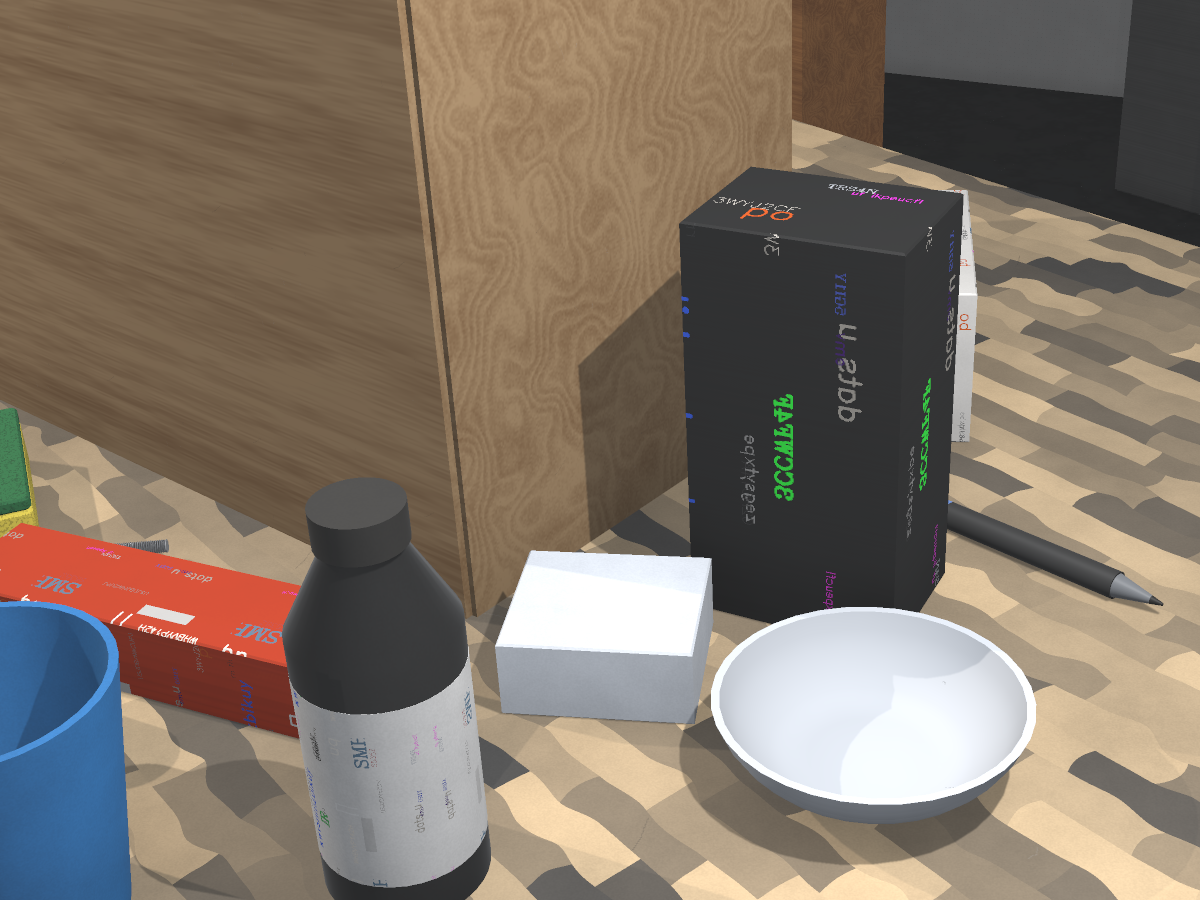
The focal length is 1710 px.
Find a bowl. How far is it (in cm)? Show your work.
Pixel: (873, 713)
Edges: (713, 715), (1035, 715)
Span in pixels = 1035 - 713 = 322 px
Real span ~ 10.8 cm
Depth = focal length * real span / span in pixels = 1710 * 10.8 / 322 = 57.4 cm
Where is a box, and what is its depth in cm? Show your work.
Pixel: (820, 390)
Edges: (685, 391), (952, 404)
Span in pixels = sqrt((952 - 685)**2 + (404 - 391)**2) = 267 px
Real span ~ 10.4 cm
Depth = focal length * real span / span in pixels = 1710 * 10.4 / 267 = 66.6 cm
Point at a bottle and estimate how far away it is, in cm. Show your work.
Pixel: (385, 705)
Edges: (293, 703), (471, 681)
Span in pixels = sqrt((471 - 293)**2 + (703 - 681)**2) = 179 px
Real span ~ 5.4 cm
Depth = focal length * real span / span in pixels = 1710 * 5.4 / 179 = 51.6 cm
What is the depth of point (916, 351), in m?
0.609
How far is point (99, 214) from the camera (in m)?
0.755
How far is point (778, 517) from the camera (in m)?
0.653
